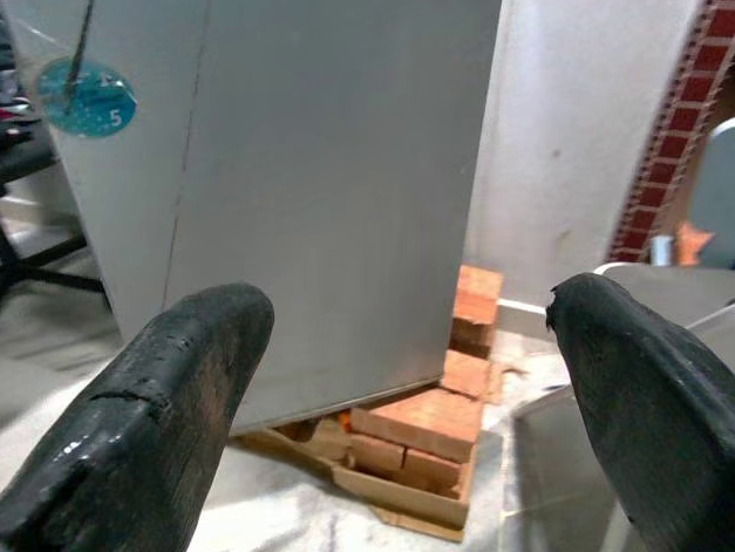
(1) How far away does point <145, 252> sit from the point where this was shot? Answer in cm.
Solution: 49.4 centimeters
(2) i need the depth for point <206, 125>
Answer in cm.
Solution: 45.6 centimeters
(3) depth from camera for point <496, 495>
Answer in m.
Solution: 0.879 meters
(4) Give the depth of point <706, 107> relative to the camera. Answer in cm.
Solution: 85.9 centimeters
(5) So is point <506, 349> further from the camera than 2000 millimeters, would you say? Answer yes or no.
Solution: no
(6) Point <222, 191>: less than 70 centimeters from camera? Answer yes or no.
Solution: yes
